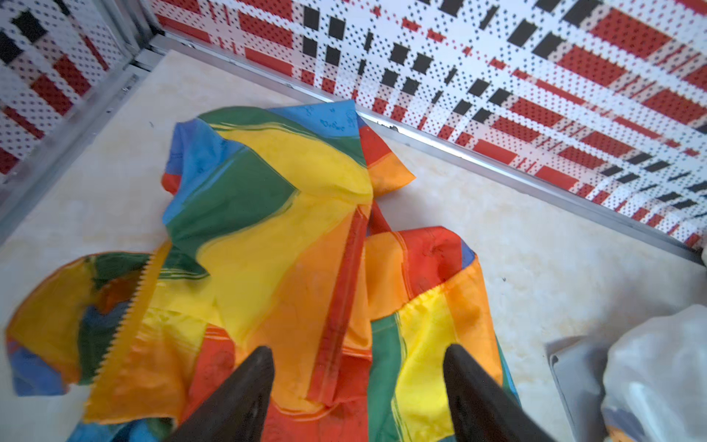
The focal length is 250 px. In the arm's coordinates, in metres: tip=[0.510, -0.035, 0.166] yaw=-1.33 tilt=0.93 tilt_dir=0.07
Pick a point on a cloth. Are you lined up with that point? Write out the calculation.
Cloth: pixel (283, 267)
Going straight down, the gripper lands at: (335, 356)
Error right in the picture ≈ -0.034 m
Error up in the picture ≈ 0.045 m
Picture right, in the arm's axes = (cos(yaw), sin(yaw)) = (cos(-1.33), sin(-1.33)) = (0.238, -0.971)
Picture up, in the arm's axes = (-sin(yaw), cos(yaw)) = (0.971, 0.238)
Move = error right · picture right + error up · picture up = -0.034 · (0.238, -0.971) + 0.045 · (0.971, 0.238) = (0.036, 0.044) m
New position = tip + move = (0.510, -0.035) + (0.036, 0.044) = (0.546, 0.009) m
Length of the move = √(0.036² + 0.044²) = 0.057 m
Lined up (within 0.02 m)? 0.057 ≥ 0.02, so no
